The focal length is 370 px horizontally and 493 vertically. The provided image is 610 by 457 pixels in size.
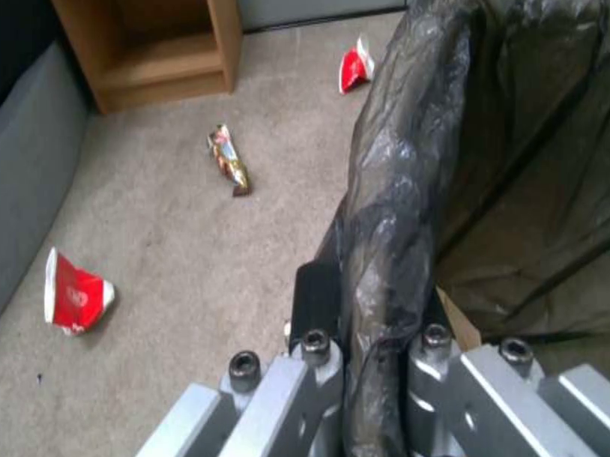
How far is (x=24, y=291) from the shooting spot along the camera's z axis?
0.750 meters

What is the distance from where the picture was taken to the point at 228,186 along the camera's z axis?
2.811ft

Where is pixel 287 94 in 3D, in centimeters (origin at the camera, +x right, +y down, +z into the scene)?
(-4.7, -28.1, 105.2)

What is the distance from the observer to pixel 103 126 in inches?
42.59

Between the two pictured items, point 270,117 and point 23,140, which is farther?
point 270,117

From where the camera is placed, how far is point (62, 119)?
0.937 m

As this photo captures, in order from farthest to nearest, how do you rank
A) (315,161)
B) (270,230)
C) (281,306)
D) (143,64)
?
(143,64)
(315,161)
(270,230)
(281,306)

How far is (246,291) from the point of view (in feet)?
2.242

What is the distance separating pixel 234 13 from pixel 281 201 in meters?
0.640

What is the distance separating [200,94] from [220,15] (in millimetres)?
180

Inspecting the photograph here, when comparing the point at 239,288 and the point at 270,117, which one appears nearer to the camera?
the point at 239,288

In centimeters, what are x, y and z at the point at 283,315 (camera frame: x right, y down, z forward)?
(-3.6, 11.4, 63.9)

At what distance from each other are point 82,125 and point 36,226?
12.26 inches

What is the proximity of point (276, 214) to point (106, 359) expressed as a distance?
0.369 meters

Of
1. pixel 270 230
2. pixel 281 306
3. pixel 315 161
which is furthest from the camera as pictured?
pixel 315 161

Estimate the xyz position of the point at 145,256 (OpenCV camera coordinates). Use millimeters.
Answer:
(-324, 44, 768)

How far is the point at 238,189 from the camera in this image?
0.837 meters

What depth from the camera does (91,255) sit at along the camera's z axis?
2.600ft

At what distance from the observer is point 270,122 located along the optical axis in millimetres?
984

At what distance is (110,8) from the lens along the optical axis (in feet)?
3.904

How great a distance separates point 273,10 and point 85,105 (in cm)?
62.7

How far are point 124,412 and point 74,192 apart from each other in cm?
51.8
